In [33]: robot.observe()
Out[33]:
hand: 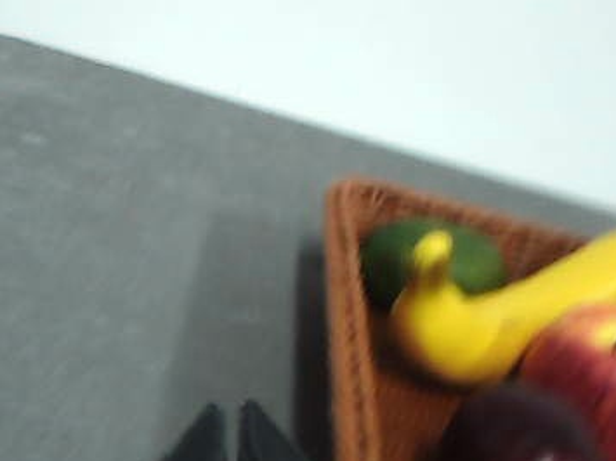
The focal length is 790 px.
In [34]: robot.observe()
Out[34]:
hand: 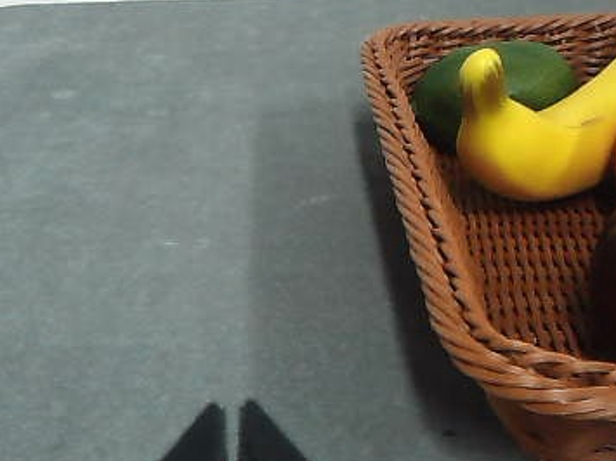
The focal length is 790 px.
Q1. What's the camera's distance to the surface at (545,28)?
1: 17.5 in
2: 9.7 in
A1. 1

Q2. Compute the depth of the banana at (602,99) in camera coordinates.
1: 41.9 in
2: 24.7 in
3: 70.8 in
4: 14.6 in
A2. 4

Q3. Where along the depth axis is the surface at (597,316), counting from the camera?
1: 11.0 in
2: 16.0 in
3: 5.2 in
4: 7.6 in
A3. 1

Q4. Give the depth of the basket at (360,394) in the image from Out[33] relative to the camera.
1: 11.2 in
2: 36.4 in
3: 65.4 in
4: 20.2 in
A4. 1

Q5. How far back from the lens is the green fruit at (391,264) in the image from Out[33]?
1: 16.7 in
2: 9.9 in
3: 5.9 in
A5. 1

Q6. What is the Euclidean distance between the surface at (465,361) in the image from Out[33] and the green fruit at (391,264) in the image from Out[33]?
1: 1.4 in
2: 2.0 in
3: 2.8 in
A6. 3

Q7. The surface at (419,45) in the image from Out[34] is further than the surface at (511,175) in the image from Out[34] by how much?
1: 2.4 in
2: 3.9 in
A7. 2

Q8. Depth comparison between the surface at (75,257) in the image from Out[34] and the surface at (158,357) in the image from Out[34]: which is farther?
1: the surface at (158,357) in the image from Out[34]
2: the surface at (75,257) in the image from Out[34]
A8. 2

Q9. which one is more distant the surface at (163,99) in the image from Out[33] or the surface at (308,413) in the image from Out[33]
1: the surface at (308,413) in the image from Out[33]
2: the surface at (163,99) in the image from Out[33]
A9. 2

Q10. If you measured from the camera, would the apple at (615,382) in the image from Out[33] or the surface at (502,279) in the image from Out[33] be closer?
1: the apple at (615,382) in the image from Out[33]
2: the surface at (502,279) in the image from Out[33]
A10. 1

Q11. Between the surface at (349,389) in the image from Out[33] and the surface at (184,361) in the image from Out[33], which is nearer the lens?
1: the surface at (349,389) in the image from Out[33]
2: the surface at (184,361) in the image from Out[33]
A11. 1

